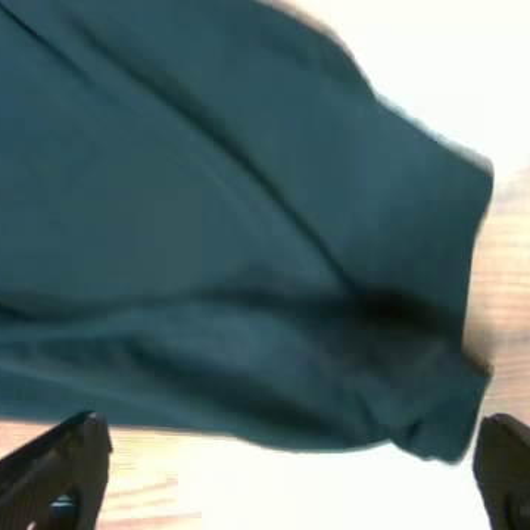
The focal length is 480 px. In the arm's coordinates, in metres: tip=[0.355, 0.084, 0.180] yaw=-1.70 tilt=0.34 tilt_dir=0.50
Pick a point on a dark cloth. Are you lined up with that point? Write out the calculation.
Dark cloth: at (150, 230)
Going straight down, the gripper lands at: (360, 273)
Error right in the image ≈ -0.134 m
Error up in the image ≈ 0.022 m
Image right, in the arm's axes = (cos(yaw), sin(yaw)) = (cos(-1.70), sin(-1.70)) = (-0.129, -0.992)
Image up, in the arm's axes = (-sin(yaw), cos(yaw)) = (0.992, -0.129)
Move = error right * image right + error up * image up = -0.134 * (-0.129, -0.992) + 0.022 * (0.992, -0.129) = (0.039, 0.130) m
New position = tip + move = (0.355, 0.084) + (0.039, 0.130) = (0.394, 0.214) m
Distance to move = sqrt(0.039^2 + 0.130^2) = 0.136 m
Lined up (within 0.02 m)? 0.136 >= 0.02, so no
